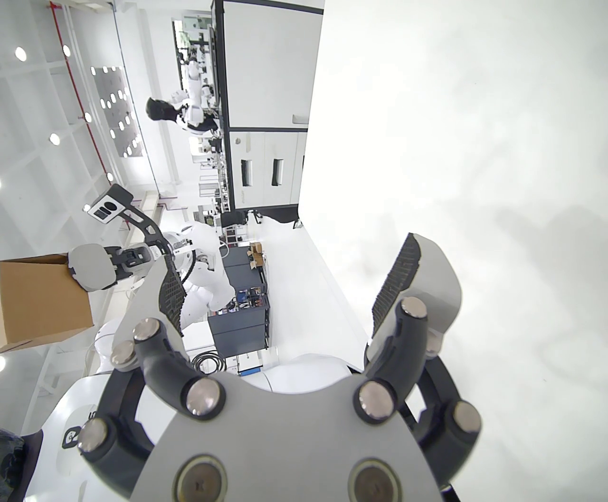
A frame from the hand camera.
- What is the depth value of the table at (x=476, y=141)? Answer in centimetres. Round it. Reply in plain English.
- The camera sees the table at (x=476, y=141) at a depth of 23 cm.
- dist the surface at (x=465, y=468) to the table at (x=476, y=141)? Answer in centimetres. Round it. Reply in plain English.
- The table at (x=476, y=141) lies at a distance from the surface at (x=465, y=468) of about 41 cm.
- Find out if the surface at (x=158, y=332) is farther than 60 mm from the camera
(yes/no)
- yes
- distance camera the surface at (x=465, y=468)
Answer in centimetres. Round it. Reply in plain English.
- From the lens, the surface at (x=465, y=468) is about 26 cm away.
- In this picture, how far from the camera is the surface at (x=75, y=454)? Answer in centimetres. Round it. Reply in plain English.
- Seen from the camera, the surface at (x=75, y=454) lies at a depth of 30 cm.
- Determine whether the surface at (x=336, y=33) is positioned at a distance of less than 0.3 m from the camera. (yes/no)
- no
